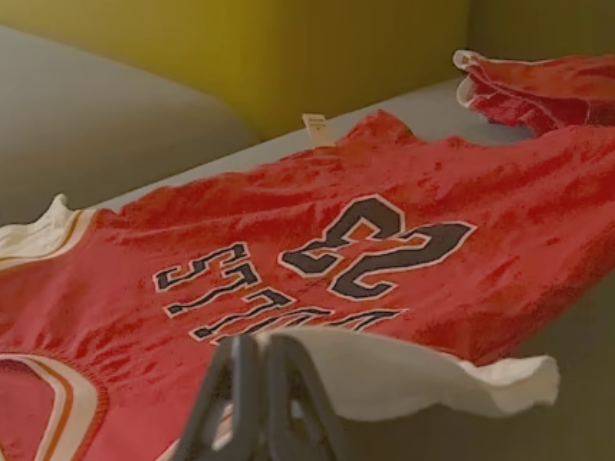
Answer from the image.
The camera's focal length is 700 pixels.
The surface at [474, 247] and the surface at [269, 40]: which of them is farther from the lens? the surface at [269, 40]
The surface at [15, 341] and the surface at [612, 33]: which of them is farther from the lens? the surface at [612, 33]
The surface at [165, 32] and the surface at [122, 104]: which of them is farther from the lens? the surface at [165, 32]
How far away from the viewer does the surface at [582, 46] sit? around 89.4 centimeters
Roughly how far is the surface at [474, 247] from the surface at [165, 32] in the actual scene? around 73.3 centimeters
